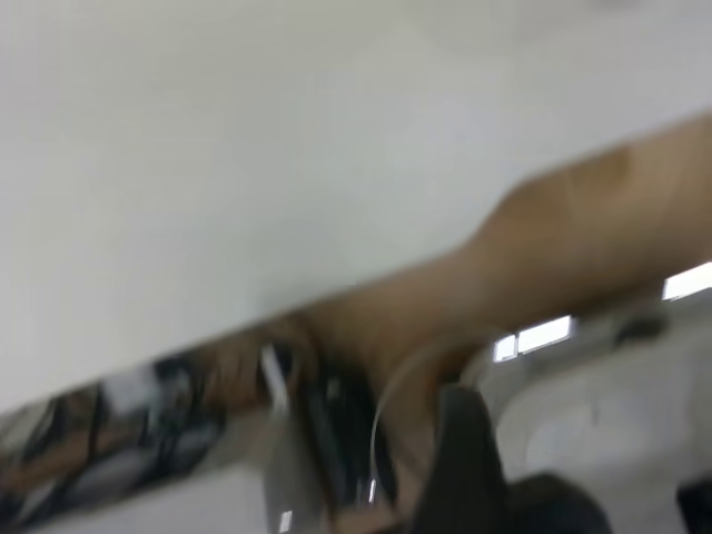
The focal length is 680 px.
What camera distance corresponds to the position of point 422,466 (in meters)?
1.331

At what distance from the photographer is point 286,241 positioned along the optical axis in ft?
1.374

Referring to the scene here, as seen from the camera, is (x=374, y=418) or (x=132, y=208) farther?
(x=374, y=418)

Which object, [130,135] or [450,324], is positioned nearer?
[130,135]

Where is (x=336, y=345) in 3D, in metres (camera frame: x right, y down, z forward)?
(-0.052, 0.137, 1.324)

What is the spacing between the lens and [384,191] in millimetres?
421

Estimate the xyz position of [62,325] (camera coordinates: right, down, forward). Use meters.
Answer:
(-0.181, 0.030, 0.414)

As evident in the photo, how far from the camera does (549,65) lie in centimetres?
42.3

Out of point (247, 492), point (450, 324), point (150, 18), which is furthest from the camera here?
point (450, 324)

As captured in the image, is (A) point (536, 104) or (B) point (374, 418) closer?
(A) point (536, 104)

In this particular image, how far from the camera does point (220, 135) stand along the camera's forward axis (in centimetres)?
41.8

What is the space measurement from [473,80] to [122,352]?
0.270 metres

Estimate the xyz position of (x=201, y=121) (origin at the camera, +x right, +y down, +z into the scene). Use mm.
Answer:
(-98, -94, 417)

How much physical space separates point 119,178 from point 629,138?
313 mm

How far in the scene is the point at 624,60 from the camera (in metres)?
0.424

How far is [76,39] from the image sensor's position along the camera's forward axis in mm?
414

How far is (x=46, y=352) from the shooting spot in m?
0.414

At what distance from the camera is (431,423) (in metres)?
1.330

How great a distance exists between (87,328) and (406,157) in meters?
0.220

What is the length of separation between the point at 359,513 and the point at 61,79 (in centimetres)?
110.1

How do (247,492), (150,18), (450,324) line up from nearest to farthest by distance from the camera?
(150,18) < (247,492) < (450,324)

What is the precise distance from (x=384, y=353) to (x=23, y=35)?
38.92 inches

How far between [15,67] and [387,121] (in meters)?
0.226
